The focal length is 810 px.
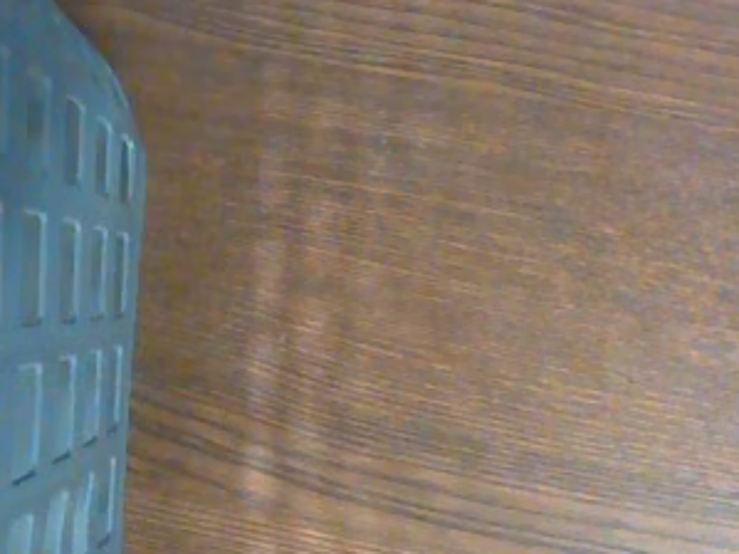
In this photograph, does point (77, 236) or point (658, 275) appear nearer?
point (77, 236)

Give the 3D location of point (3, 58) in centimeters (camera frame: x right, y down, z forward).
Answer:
(-8.3, -5.0, 18.4)

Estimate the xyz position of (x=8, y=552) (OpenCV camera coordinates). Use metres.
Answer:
(-0.086, 0.066, 0.193)

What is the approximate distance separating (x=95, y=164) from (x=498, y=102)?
147 mm

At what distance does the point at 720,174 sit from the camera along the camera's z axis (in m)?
0.294

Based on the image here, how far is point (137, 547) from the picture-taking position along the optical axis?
312 millimetres

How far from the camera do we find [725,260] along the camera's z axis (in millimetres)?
292

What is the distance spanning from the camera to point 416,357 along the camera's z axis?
0.304 metres

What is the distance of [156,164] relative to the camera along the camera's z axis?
1.044 ft

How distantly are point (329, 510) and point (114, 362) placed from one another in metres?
0.097

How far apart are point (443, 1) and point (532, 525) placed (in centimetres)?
20.1

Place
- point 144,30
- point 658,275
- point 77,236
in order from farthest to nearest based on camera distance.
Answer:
point 144,30 → point 658,275 → point 77,236

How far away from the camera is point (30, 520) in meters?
0.206

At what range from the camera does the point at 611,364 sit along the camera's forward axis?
295 millimetres

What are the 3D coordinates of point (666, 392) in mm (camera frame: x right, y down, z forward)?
(109, 42, 293)

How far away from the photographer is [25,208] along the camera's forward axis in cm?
19.6

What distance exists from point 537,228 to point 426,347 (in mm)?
61

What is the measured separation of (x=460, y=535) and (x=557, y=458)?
0.151ft

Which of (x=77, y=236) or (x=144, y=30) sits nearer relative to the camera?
(x=77, y=236)

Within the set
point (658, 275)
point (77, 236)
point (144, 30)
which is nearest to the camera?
point (77, 236)

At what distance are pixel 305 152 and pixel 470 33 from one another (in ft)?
0.255

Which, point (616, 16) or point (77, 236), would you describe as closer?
point (77, 236)

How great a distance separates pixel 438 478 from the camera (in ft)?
0.987
